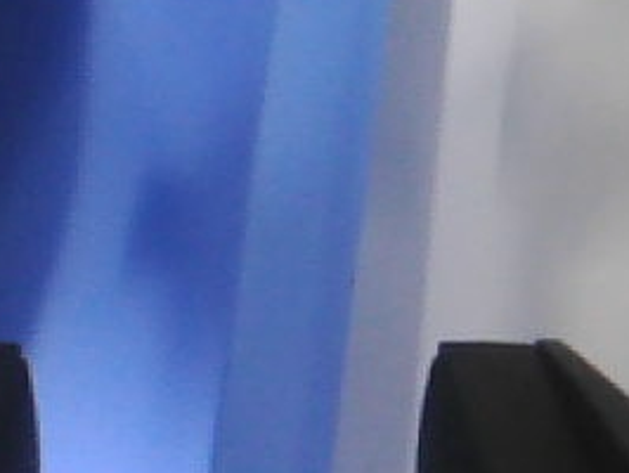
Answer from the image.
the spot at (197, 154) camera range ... 16.9 cm
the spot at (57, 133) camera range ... 17.5 cm
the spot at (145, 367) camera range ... 16.8 cm
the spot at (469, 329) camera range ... 16.8 cm
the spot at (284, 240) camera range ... 14.0 cm
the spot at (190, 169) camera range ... 16.9 cm
